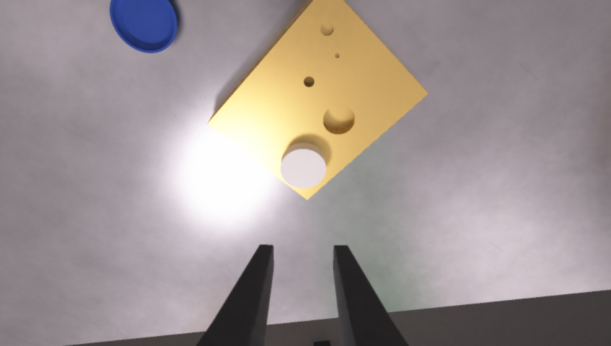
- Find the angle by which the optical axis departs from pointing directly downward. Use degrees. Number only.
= 31
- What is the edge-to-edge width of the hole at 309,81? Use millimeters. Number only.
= 11
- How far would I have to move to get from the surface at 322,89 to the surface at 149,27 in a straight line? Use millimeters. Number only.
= 182
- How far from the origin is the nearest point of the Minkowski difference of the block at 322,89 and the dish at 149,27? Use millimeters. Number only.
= 74
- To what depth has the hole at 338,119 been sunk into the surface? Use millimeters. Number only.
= 14
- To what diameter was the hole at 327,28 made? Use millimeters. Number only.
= 12
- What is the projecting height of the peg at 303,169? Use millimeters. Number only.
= 15
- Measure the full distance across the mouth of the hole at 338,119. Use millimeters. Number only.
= 34
